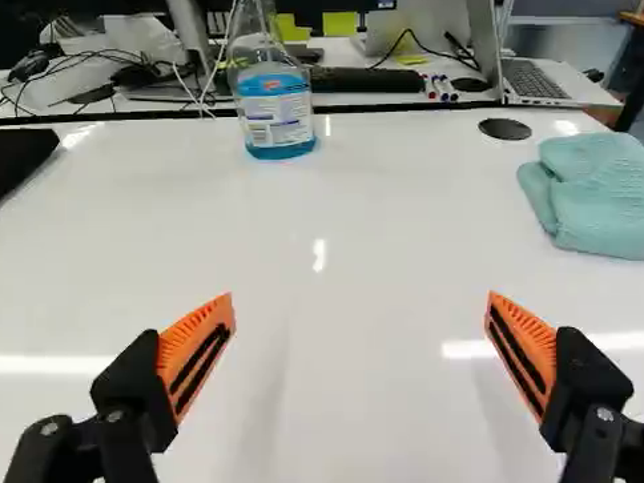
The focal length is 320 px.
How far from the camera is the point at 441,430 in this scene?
207 millimetres

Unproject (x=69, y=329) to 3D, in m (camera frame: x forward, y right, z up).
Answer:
(0.297, -0.215, -0.075)

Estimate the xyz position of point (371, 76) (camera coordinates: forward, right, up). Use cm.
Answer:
(67.7, 11.0, 36.2)

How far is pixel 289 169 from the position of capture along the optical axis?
47.1cm

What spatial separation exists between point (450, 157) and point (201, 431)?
452 mm

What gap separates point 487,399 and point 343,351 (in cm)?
10.9

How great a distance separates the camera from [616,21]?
4.676ft

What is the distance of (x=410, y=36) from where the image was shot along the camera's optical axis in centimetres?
83.5

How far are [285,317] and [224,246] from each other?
0.122 m

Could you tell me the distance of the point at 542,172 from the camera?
0.394m

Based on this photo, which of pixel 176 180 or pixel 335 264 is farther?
pixel 176 180

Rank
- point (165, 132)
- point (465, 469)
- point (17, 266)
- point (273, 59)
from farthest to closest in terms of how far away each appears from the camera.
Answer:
point (165, 132) → point (273, 59) → point (17, 266) → point (465, 469)

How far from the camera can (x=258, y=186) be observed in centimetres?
44.2

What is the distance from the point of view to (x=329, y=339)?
26.3 centimetres

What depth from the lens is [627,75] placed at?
5.456 feet

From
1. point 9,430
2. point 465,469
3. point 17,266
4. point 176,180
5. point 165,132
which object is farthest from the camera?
point 165,132

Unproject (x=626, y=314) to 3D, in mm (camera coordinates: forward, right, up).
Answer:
(255, 270, -66)

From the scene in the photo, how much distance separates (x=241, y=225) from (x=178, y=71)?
1.502ft

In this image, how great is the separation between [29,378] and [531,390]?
34.1 cm

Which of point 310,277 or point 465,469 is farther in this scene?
point 310,277

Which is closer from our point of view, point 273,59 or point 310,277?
point 310,277

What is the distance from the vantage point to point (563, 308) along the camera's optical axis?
0.871ft

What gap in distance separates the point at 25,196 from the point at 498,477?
609 millimetres
